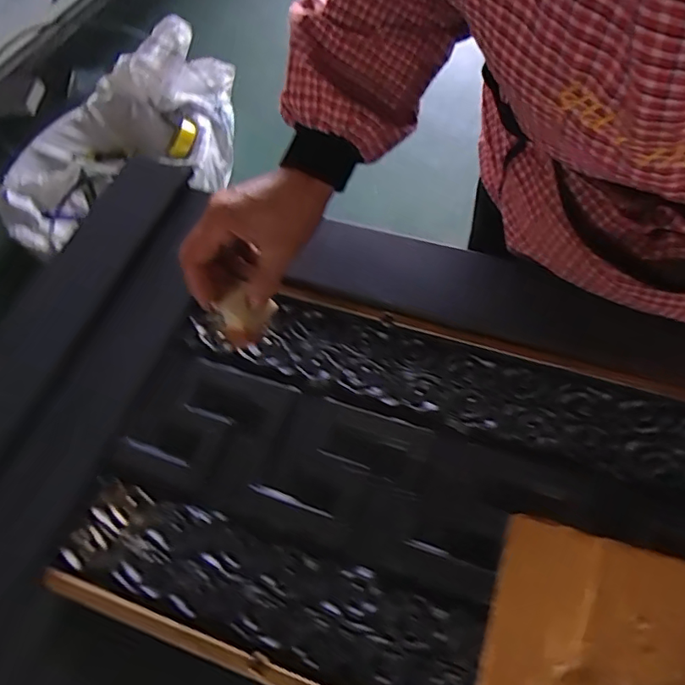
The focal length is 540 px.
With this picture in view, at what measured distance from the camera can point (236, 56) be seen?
203.5 cm

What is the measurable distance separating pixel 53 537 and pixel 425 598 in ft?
0.844

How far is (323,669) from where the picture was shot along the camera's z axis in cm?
35.3

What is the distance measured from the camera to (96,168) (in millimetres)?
1445

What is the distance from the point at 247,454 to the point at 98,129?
140.0 centimetres

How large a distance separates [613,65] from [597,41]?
1.2 centimetres

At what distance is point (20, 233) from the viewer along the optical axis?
1.348 m

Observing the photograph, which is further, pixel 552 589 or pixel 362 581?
pixel 362 581

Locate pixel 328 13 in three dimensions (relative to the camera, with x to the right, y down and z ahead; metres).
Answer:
(-0.008, -0.222, 0.345)

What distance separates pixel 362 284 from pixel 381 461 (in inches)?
6.03

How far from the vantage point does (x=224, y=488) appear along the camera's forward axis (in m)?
0.412

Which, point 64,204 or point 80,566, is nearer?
point 80,566

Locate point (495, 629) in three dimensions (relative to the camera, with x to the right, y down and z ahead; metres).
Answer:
(0.049, 0.088, 0.171)

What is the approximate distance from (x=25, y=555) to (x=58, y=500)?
0.120 feet

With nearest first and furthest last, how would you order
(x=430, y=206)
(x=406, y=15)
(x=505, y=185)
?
(x=406, y=15)
(x=505, y=185)
(x=430, y=206)

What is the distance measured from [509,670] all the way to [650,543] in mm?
240

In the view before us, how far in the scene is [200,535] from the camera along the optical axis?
0.402m

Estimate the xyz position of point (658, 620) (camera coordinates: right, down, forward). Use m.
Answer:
(0.098, 0.085, 0.165)

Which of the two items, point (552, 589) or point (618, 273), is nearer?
point (552, 589)

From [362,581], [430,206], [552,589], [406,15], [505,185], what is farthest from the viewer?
[430,206]

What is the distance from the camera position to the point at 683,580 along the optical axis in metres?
0.168

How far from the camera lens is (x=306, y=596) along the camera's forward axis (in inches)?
14.72

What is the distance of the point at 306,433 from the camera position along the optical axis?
0.424m
